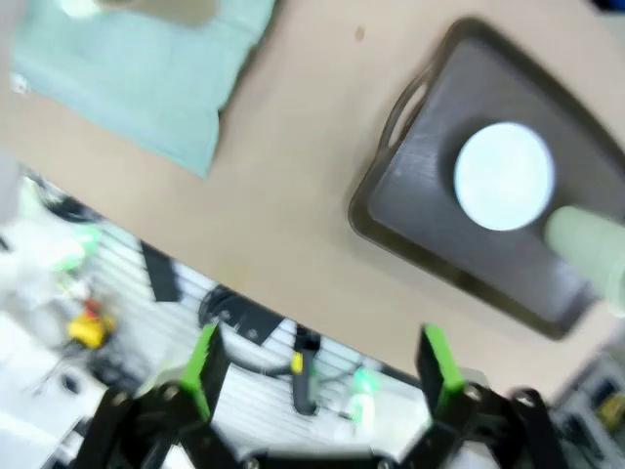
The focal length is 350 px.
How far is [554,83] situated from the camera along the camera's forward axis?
1.051ft

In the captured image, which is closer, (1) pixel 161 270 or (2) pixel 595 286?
(2) pixel 595 286

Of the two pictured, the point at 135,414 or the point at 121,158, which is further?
the point at 121,158

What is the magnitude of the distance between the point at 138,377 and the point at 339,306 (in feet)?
1.925

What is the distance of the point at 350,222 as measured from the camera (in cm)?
39.2

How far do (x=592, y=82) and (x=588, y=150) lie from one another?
0.095m

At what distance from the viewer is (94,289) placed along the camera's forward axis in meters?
0.663

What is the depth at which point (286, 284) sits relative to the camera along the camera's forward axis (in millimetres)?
458

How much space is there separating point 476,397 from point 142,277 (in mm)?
676

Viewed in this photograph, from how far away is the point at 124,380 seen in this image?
2.291ft

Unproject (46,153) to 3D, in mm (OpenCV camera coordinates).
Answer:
(-413, -135, 416)

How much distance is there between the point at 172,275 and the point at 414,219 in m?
0.449

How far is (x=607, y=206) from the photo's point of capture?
0.377 meters

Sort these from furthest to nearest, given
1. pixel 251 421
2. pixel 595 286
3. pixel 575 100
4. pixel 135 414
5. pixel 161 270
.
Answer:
pixel 251 421, pixel 161 270, pixel 575 100, pixel 595 286, pixel 135 414

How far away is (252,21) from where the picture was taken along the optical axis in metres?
0.332

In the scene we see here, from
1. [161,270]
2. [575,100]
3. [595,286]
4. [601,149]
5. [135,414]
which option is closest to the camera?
[135,414]

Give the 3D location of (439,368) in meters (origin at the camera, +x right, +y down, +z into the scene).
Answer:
(0.040, 0.041, 0.107)

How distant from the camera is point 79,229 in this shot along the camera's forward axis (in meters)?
0.594

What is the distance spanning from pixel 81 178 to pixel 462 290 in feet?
1.783

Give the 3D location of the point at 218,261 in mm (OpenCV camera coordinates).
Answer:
(-130, 25, 454)

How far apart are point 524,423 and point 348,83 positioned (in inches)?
14.47

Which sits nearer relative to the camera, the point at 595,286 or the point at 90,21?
the point at 595,286

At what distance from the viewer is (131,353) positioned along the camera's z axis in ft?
2.354
